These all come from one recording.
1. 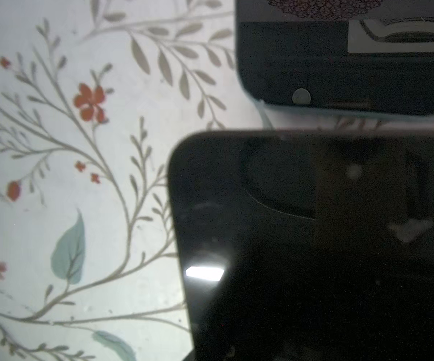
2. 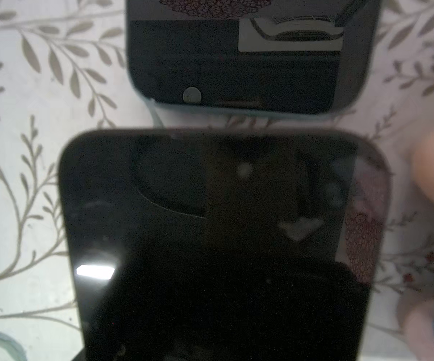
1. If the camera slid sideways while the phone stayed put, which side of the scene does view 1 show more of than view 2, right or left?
Left.
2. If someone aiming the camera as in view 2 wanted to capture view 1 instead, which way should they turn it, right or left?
Left.
